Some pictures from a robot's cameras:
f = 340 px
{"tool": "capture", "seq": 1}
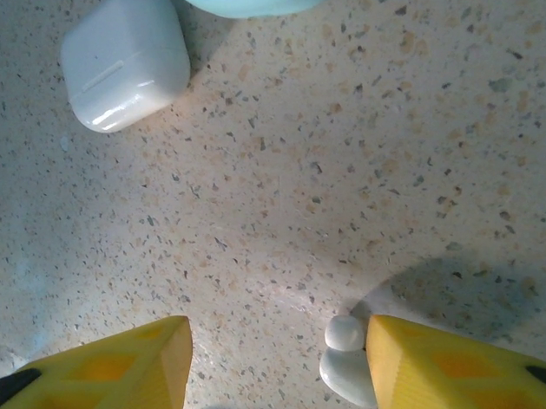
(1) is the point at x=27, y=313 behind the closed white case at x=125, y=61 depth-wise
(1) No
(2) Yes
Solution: (2)
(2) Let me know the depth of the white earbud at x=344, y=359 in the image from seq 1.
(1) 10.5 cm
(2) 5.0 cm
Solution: (1)
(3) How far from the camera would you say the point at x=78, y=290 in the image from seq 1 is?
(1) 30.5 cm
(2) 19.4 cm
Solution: (2)
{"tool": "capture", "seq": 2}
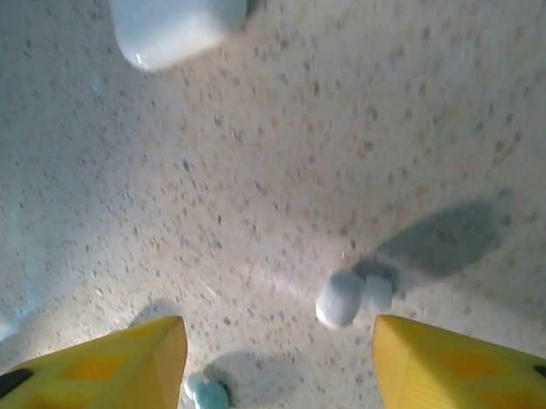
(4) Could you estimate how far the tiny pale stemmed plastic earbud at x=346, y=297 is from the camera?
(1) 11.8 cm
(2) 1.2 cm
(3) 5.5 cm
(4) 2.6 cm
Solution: (1)
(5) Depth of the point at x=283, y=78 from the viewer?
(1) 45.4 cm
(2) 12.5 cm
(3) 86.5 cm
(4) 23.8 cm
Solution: (2)
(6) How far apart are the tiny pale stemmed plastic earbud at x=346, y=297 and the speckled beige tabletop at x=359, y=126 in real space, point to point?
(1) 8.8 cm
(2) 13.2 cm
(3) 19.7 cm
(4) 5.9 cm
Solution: (4)
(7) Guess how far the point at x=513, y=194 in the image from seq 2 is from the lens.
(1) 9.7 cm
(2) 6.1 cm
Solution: (1)
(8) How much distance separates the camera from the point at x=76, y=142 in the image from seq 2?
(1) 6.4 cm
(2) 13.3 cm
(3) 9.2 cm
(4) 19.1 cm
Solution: (4)
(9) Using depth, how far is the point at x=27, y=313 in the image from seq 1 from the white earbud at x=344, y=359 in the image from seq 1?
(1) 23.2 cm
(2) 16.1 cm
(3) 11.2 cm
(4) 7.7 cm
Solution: (1)
